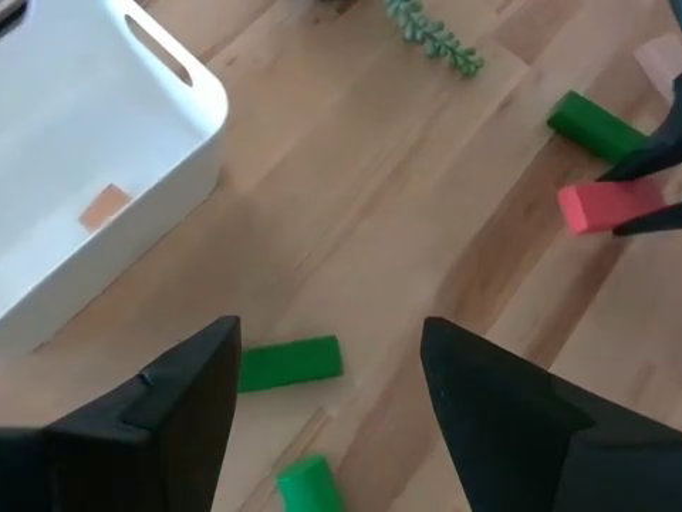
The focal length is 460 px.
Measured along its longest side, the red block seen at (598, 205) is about 2.4 in.
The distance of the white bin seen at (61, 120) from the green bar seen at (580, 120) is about 14.2 in.
